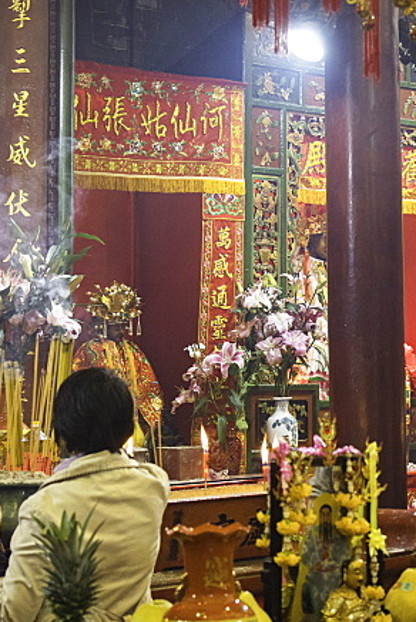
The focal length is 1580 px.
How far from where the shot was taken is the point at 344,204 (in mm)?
4577

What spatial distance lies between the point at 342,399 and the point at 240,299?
2.61 meters

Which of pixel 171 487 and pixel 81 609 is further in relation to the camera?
pixel 171 487

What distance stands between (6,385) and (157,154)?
401cm

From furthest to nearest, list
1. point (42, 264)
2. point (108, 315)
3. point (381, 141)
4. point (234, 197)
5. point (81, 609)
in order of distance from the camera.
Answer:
point (234, 197) > point (108, 315) > point (42, 264) > point (381, 141) > point (81, 609)

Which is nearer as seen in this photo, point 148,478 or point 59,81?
point 148,478

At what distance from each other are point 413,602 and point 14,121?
3.61m

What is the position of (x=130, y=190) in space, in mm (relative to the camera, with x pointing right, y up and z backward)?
(-397, 618, -8105)

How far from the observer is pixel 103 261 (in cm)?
861

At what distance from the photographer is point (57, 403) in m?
2.82

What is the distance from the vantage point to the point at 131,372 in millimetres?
7452

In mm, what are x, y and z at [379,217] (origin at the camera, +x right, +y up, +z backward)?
(496, 270, -4555)

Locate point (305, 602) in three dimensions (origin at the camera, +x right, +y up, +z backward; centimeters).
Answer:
(18, -52, -291)

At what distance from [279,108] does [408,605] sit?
241 inches

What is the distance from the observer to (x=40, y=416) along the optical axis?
4.40 m

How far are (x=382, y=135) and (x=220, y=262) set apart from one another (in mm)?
3779

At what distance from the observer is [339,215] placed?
15.1 feet

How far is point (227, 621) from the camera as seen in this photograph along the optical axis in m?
2.50

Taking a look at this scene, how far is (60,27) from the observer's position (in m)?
6.15

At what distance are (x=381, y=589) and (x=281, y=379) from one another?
4231mm

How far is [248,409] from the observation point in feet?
23.7

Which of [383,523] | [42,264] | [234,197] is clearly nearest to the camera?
[383,523]

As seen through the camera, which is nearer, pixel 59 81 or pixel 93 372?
pixel 93 372
